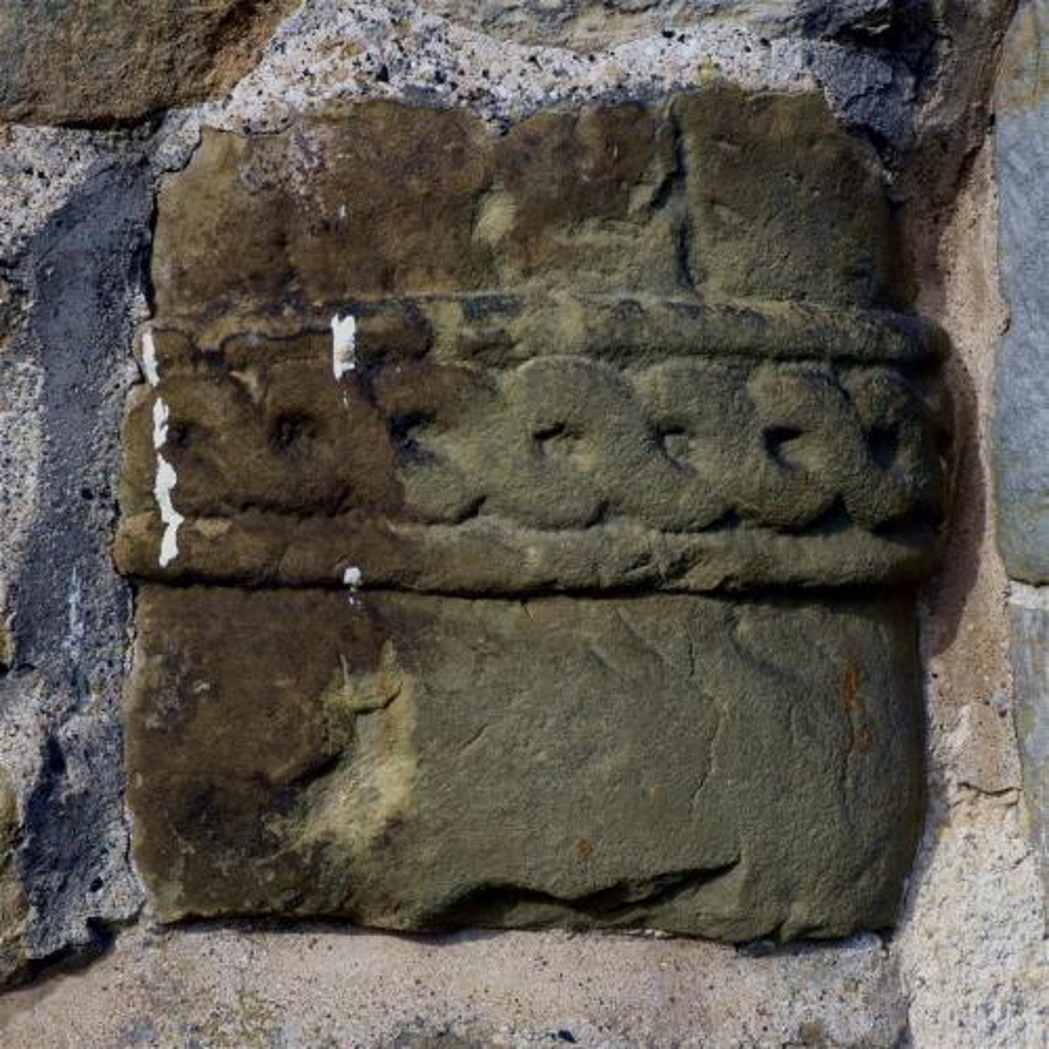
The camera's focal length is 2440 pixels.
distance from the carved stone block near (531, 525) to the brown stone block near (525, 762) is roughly 85 millimeters
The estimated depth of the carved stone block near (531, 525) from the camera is 863 millimeters.
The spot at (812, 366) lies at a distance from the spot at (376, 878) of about 243 millimeters.
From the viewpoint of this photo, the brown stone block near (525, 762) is 869 millimeters away.
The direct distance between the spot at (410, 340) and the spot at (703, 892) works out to 226 millimeters.
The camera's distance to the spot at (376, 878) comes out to 881 millimeters.
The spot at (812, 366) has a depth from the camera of 878 millimeters.
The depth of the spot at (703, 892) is 886 millimeters.
